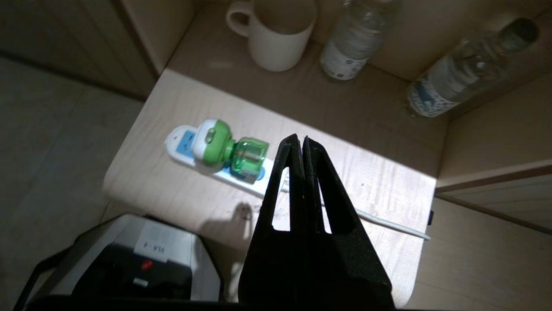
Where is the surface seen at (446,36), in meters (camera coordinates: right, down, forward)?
(0.233, -0.164, 0.378)

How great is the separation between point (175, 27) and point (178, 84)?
0.285ft

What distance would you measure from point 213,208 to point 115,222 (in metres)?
0.595

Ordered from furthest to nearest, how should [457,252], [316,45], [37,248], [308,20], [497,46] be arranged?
1. [457,252]
2. [37,248]
3. [316,45]
4. [308,20]
5. [497,46]

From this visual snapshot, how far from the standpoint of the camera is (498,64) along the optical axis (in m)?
0.322

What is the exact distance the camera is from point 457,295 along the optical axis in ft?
3.846

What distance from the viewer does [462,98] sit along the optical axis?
39.4 cm

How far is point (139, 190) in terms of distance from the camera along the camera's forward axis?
40.1 cm

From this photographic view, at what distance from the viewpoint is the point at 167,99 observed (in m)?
0.434

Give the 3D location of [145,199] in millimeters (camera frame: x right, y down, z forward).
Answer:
(-191, 63, 403)

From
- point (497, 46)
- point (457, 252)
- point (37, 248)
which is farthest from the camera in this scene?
point (457, 252)

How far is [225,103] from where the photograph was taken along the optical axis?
17.75 inches

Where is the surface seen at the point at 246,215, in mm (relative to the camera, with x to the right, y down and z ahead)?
(-44, 88, 411)

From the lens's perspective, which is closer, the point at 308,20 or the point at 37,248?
the point at 308,20

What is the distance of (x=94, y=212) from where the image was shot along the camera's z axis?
1.070m

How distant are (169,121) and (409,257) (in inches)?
16.43

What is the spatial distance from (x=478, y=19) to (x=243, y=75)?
1.085ft

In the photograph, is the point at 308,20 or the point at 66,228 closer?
the point at 308,20

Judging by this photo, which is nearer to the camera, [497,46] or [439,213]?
[497,46]

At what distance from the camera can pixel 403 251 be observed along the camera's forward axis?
0.421 metres

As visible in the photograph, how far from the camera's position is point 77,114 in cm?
116.9

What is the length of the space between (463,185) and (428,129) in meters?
0.115

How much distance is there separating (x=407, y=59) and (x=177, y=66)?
375 millimetres
